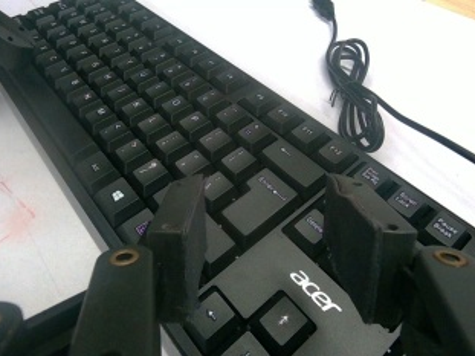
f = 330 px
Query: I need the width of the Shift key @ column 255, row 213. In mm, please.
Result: My estimate is 20 mm.
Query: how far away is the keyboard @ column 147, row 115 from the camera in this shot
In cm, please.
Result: 19.3 cm or so.
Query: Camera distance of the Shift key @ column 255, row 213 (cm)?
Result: Roughly 14.9 cm from the viewpoint.
